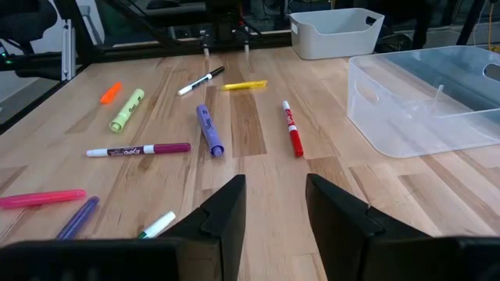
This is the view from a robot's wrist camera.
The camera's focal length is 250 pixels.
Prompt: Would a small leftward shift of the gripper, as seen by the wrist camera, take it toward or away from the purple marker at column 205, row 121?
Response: toward

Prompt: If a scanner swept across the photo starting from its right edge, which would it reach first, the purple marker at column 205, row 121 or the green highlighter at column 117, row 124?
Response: the purple marker

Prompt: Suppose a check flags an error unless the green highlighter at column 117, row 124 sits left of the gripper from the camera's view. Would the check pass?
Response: yes

